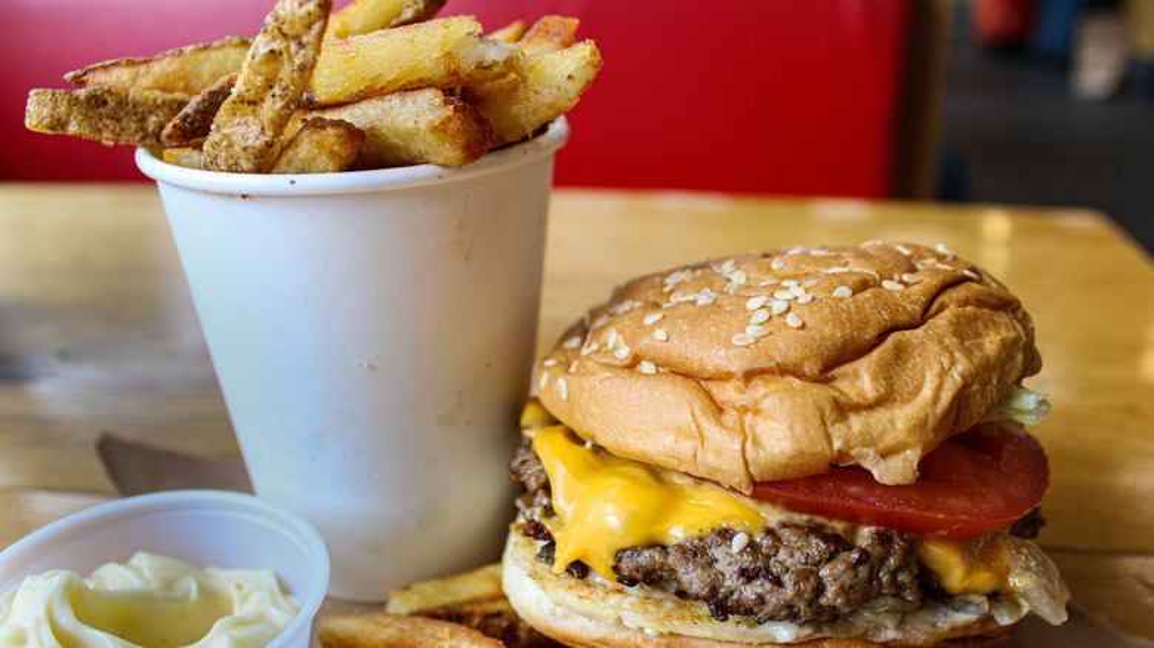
Prompt: Estimate, in the real 3D scene, the distance from the french fry @ column 410, row 61 to the white paper cup @ column 376, row 345.
Response: 6.4 centimetres.

Prompt: In the real world, how wide is the french fry @ column 410, row 61?
Response: 1.2 centimetres.

Prompt: How long do you think the top bun @ column 790, row 363 is?
Response: 10.4 centimetres.

